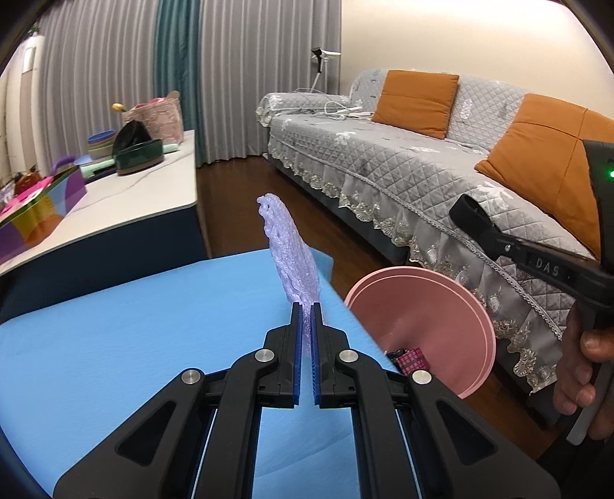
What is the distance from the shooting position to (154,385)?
0.175 meters

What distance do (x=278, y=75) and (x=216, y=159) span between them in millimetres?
968

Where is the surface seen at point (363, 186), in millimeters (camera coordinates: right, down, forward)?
(188, -215, 757)

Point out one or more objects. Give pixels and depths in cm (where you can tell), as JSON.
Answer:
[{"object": "blue table", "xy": [134, 337], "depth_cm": 21.5}, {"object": "lilac foam net", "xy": [289, 252]}, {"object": "long sofa", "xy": [403, 169], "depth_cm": 58.8}, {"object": "white-topped cabinet", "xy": [127, 199], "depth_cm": 30.4}]

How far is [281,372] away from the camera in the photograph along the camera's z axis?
69 mm

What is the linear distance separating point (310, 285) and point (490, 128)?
121.4 centimetres

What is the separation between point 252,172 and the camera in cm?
168.6

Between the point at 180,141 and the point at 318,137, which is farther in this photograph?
the point at 318,137

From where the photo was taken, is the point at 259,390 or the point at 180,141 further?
the point at 180,141

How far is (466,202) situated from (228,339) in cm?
27.9

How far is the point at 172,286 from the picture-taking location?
0.290 metres

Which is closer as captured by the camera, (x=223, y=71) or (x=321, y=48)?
(x=223, y=71)

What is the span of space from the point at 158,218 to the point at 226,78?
1965 mm

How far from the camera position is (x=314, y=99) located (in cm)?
148.0

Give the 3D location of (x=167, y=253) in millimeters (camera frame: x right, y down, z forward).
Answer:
(-202, 4, 297)

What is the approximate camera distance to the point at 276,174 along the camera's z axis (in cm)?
162.5

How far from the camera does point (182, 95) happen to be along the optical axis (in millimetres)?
1443

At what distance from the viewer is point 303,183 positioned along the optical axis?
1207 mm
